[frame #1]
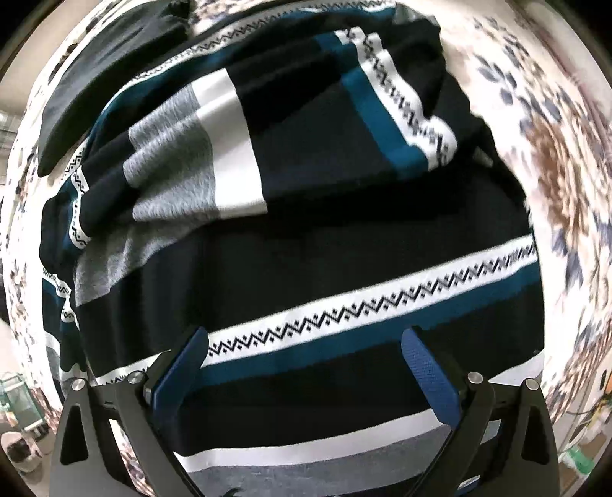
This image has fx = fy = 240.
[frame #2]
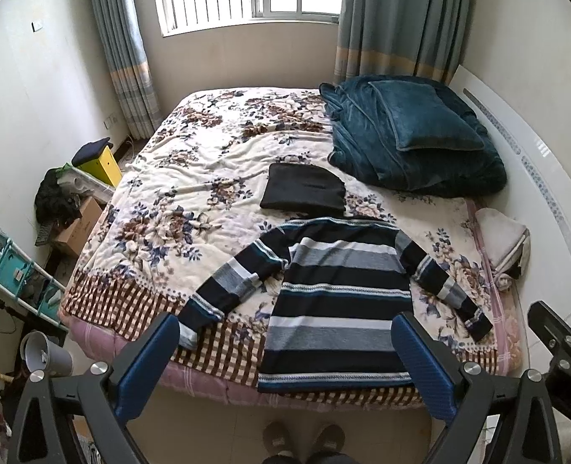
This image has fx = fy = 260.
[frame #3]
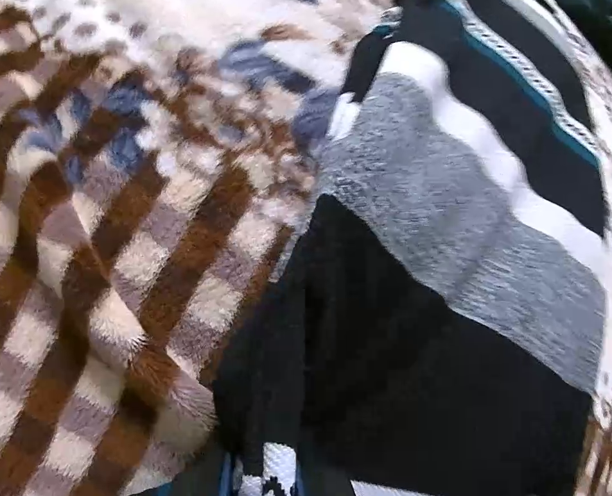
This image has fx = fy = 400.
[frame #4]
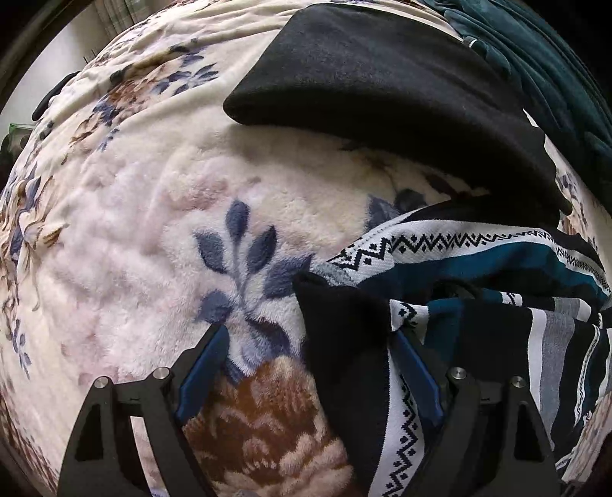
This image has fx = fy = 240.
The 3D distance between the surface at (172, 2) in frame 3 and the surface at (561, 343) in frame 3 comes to 255 mm.
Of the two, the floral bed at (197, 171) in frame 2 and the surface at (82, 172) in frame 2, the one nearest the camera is the floral bed at (197, 171) in frame 2.
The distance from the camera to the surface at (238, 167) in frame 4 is 134 mm.
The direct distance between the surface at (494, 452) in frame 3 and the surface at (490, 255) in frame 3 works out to 87 mm.
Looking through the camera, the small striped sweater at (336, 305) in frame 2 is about 706 mm away.
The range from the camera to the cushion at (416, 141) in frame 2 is 844 mm.
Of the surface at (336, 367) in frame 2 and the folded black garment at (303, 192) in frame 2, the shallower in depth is the surface at (336, 367) in frame 2.
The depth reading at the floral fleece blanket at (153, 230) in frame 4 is 117 mm.
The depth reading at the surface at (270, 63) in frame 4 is 121 mm.
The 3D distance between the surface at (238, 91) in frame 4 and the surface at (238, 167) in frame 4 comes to 54 mm.
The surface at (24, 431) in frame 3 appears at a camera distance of 103 mm.
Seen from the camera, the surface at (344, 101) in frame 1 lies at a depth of 143 mm.
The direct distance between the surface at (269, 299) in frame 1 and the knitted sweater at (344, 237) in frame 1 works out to 62 mm.
